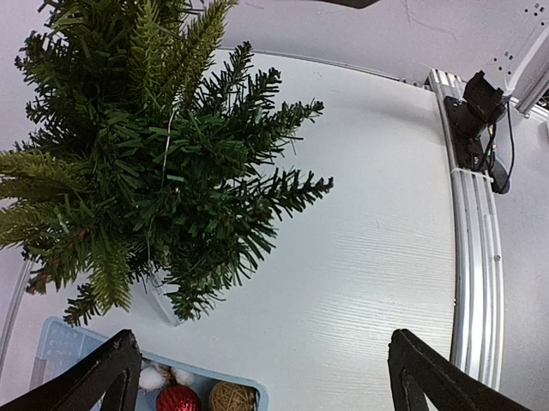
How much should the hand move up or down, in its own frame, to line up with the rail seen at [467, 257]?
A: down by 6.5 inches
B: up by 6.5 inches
A

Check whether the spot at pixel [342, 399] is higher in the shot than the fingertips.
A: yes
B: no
B

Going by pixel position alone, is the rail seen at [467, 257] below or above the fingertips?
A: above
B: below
A

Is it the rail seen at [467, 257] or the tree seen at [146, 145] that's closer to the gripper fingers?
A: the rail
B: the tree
B

